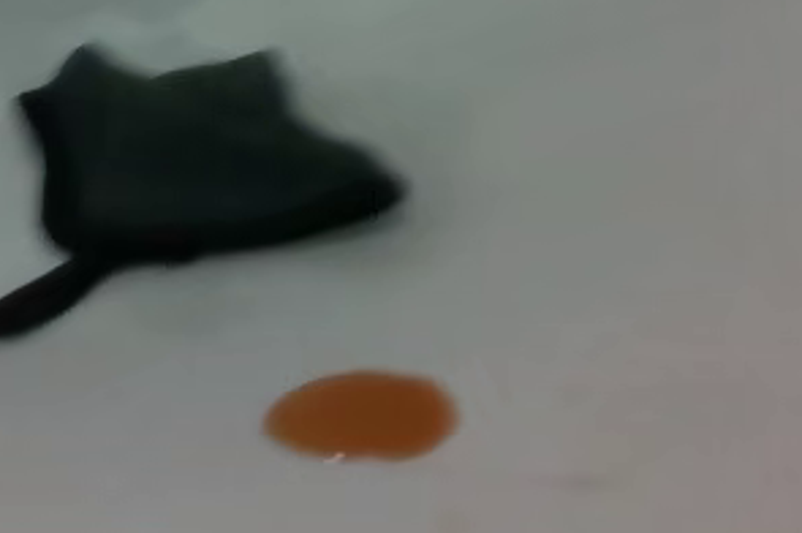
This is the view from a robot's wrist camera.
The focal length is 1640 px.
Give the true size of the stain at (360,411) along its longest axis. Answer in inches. 2.0 inches.
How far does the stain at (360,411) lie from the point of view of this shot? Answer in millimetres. 431 millimetres.
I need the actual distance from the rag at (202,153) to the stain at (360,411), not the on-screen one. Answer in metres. 0.119 metres.
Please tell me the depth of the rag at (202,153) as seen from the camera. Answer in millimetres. 525 millimetres.
